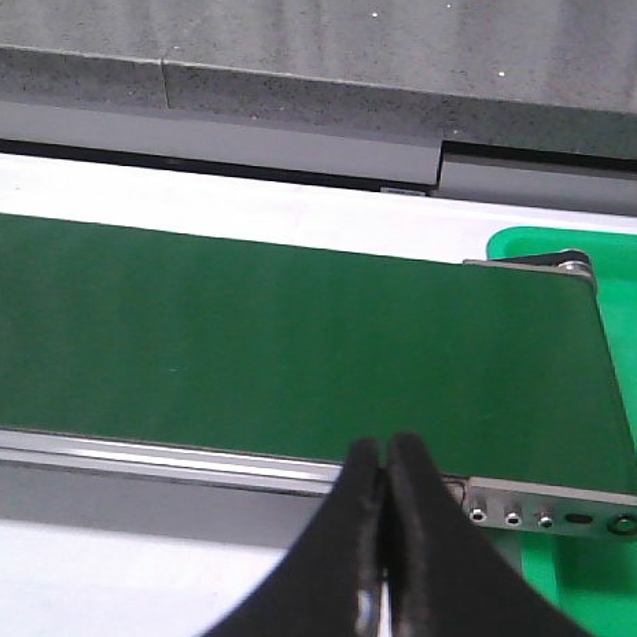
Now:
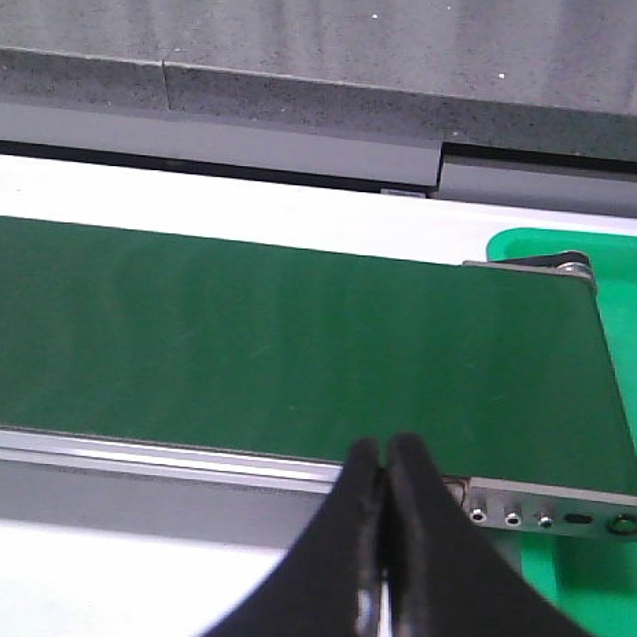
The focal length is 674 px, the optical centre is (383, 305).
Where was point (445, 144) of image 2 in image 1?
[445, 143]
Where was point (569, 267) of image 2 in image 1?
[569, 265]
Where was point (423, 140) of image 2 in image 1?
[423, 139]
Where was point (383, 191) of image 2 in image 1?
[383, 190]
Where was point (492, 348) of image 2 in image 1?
[492, 347]
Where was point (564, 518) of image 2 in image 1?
[565, 518]
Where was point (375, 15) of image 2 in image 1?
[375, 14]
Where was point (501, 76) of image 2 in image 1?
[501, 74]
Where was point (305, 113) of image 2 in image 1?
[305, 111]
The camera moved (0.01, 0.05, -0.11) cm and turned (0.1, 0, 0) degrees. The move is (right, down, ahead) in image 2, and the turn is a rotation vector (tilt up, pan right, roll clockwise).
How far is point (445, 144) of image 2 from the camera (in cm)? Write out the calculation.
Match in image 1: (445, 143)
Lens distortion: small
Corrected for the turn = (445, 143) rotated by (-0.1, 0, 0) degrees = (445, 144)
Parallax in x = 445 - 445 = 0 px, too small to triangulate
Depth ≈ 55.9 cm
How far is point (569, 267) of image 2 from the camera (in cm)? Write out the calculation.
Match in image 1: (569, 265)
Lens distortion: small
Corrected for the turn = (569, 265) rotated by (-0.1, 0, 0) degrees = (569, 266)
Parallax in y = 266 - 267 = -1 px, too small to triangulate
Depth ≈ 40.5 cm
